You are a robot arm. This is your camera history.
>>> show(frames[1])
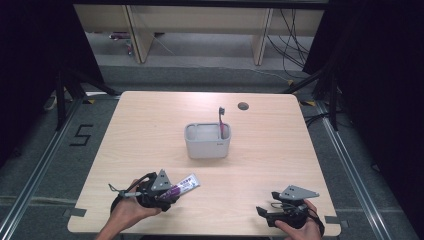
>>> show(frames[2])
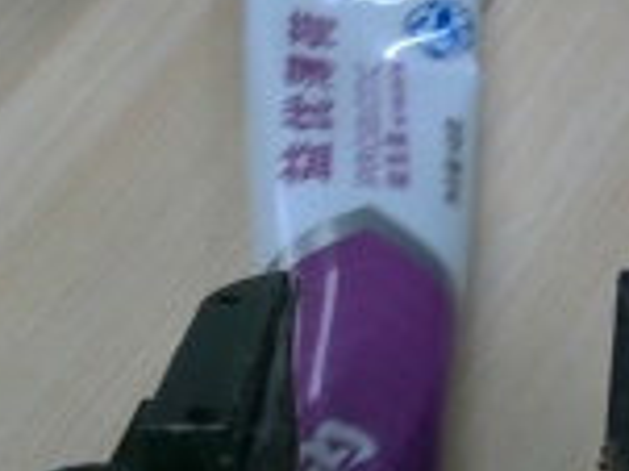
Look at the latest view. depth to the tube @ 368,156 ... 157 millimetres
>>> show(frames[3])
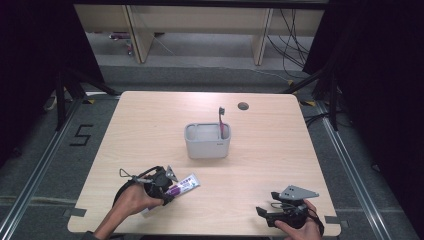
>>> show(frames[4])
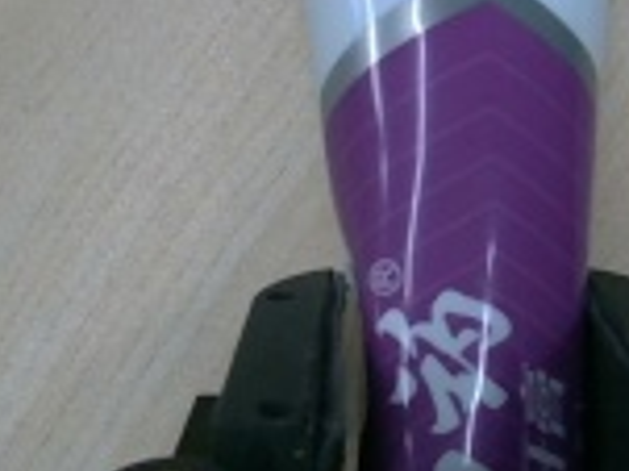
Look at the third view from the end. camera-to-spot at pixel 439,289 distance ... 148 millimetres
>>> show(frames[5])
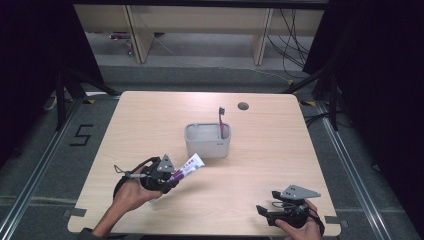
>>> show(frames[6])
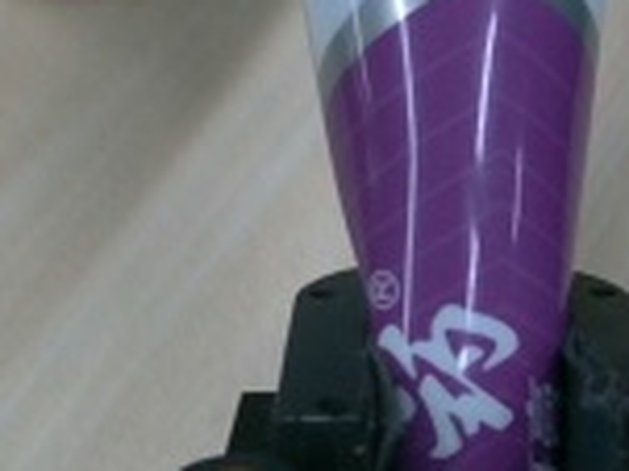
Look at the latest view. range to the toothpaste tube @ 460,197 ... 83 millimetres
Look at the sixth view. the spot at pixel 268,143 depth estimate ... 185 millimetres
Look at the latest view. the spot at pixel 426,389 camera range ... 83 millimetres
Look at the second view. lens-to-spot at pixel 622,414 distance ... 99 millimetres
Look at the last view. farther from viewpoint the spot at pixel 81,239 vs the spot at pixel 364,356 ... the spot at pixel 81,239
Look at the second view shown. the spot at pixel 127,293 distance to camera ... 163 millimetres
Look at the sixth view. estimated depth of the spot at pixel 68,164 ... 190 millimetres
